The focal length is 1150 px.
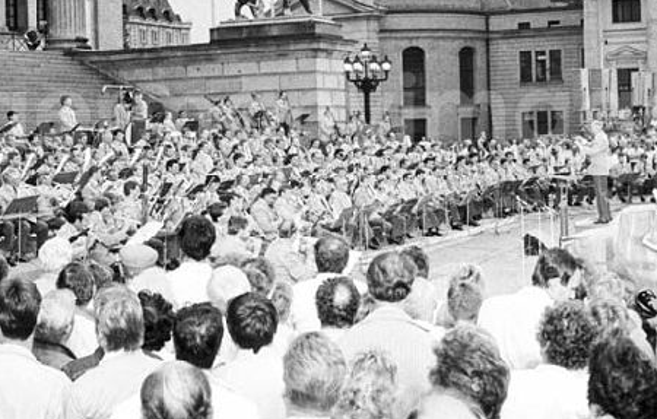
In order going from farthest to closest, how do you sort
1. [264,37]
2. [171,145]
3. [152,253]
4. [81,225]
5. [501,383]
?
[264,37], [171,145], [81,225], [152,253], [501,383]

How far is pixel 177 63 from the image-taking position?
113 feet

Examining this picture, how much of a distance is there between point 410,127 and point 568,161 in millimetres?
41986

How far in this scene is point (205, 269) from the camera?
8.76 meters

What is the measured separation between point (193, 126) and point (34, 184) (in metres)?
11.2

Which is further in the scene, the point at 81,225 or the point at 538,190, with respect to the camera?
the point at 538,190

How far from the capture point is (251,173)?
21879 millimetres

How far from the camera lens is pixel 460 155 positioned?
29.3m

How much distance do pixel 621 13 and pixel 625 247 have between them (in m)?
53.8

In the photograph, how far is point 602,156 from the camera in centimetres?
2591

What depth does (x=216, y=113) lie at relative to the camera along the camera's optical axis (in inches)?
1236

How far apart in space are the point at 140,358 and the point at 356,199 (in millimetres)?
16624

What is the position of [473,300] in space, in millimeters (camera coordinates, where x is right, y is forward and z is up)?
(886, 7074, -550)

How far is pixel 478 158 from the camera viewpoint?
97.5 feet

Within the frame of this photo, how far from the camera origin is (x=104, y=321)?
218 inches

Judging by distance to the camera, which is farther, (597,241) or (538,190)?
(538,190)

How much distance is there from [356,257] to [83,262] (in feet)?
14.8

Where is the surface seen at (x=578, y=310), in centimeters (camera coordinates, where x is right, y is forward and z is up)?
(115, 535, -46)

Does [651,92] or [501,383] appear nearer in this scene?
[501,383]

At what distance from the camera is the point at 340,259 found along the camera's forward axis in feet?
28.0

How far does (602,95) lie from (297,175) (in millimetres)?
47796

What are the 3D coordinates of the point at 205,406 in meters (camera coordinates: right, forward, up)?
(-0.42, 4.00, -0.68)

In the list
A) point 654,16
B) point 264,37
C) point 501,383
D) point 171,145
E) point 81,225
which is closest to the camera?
point 501,383
